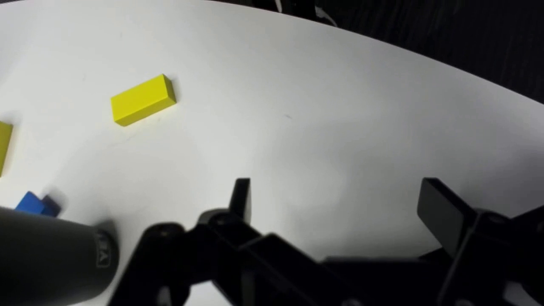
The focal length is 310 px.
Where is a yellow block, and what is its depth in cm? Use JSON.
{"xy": [142, 100], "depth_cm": 29.3}
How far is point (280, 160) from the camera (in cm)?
25.6
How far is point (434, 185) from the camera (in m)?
0.144
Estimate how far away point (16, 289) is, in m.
0.175
